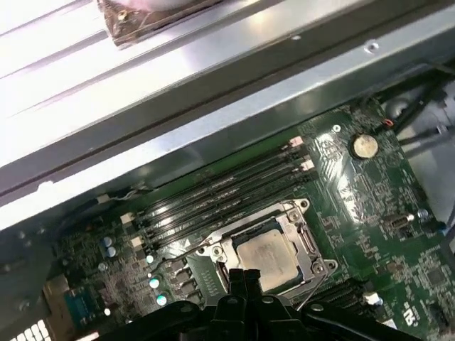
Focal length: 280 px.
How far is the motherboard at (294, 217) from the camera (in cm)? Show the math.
Physical span ≈ 27.9 cm
Endpoints: (103, 214), (435, 220)
Apparent span = √((435 - 103)² + (220 - 214)²) = 332 px
Depth = focal length × physical span / apparent span = 280 × 27.9 / 332 = 23.5 cm
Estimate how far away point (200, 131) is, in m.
0.091
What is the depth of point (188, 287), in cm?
22.9
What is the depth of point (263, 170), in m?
0.235
